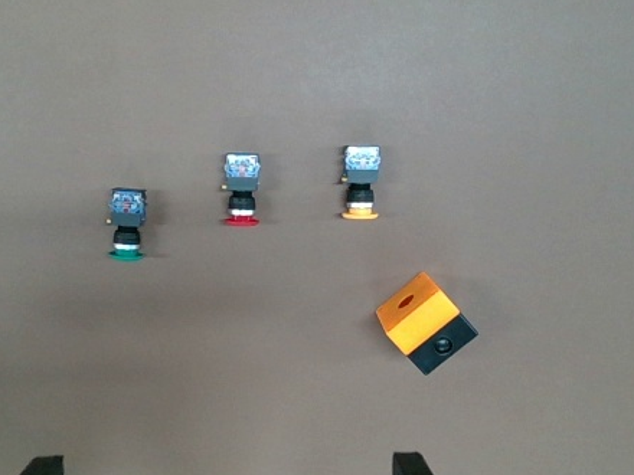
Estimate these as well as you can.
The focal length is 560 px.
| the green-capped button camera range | 23.1 inches |
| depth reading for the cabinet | cabinet not visible |
